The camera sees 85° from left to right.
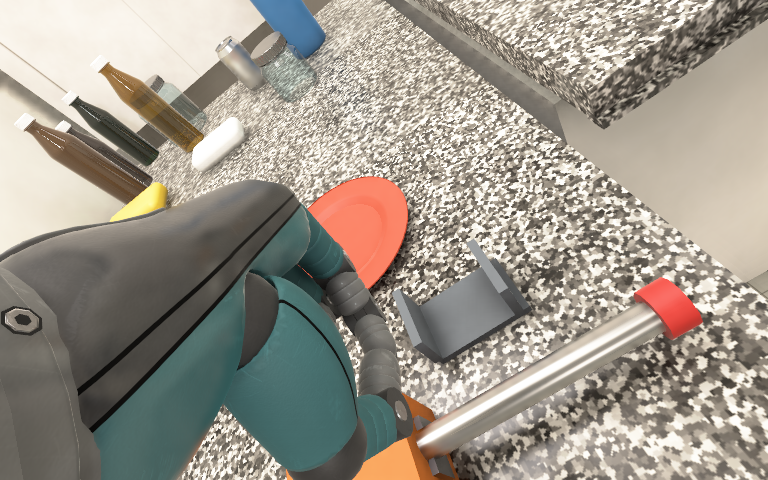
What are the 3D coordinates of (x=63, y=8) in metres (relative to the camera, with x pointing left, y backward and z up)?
(0.789, -1.024, 0.570)

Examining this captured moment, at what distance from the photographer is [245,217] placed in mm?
99

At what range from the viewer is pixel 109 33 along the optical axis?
1082 mm

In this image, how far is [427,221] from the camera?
471 mm

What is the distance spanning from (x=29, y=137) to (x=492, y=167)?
3.967 ft

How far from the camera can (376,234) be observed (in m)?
0.50

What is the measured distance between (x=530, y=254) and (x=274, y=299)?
328mm

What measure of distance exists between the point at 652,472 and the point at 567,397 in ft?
0.21

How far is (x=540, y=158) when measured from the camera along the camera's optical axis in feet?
1.42

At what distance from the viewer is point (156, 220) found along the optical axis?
0.270 feet

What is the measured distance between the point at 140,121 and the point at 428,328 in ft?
4.03

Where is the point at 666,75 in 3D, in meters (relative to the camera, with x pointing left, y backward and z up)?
(-0.263, -0.387, 0.153)

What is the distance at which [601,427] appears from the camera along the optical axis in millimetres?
279

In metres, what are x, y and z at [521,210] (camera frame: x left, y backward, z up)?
(-0.136, -0.410, 0.029)

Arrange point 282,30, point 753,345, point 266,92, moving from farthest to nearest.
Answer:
point 266,92 → point 282,30 → point 753,345

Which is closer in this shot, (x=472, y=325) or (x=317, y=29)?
(x=472, y=325)

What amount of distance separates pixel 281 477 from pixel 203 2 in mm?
1167

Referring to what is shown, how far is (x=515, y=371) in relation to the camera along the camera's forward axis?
0.33 m

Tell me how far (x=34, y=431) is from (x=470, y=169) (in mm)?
469

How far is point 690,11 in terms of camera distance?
368 millimetres

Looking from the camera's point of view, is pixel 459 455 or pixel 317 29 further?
pixel 317 29

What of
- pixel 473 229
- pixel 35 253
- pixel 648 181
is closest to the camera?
pixel 35 253

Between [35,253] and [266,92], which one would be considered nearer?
[35,253]
